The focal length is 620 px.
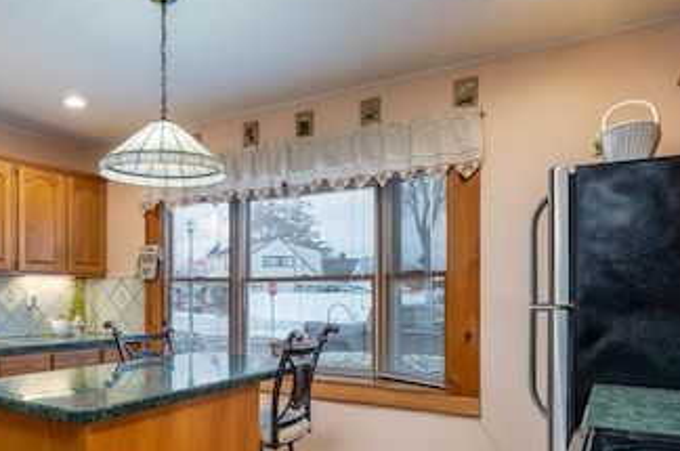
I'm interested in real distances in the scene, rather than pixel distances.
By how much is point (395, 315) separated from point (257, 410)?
4.85 feet

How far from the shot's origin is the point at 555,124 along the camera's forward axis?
337 cm

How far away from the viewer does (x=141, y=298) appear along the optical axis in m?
4.42

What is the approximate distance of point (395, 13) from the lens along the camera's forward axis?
2.97m

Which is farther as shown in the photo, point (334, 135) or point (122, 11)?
point (334, 135)

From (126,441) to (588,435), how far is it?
3.98ft

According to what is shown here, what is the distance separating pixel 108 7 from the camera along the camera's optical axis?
263 cm

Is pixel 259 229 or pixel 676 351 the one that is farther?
pixel 259 229

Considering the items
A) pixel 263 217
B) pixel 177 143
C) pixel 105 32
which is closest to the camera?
pixel 177 143

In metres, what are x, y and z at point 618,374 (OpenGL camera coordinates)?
(1.00, -0.57, -2.52)

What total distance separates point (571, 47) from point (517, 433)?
1893 millimetres

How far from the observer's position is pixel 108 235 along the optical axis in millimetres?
4599

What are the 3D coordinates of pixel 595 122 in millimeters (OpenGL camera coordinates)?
(1147, 457, -3310)

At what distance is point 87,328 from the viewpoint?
14.9ft

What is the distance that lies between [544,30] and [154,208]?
2647mm

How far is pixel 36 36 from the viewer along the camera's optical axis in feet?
9.32

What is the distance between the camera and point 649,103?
10.1 ft

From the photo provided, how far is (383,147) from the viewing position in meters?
3.69

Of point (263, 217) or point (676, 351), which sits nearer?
point (676, 351)

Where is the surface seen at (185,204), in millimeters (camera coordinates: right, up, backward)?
(-1108, 148, -4324)

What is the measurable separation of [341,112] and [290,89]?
33 cm

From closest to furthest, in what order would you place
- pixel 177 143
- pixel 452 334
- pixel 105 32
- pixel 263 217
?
pixel 177 143
pixel 105 32
pixel 452 334
pixel 263 217

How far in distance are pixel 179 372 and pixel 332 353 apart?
5.54 ft
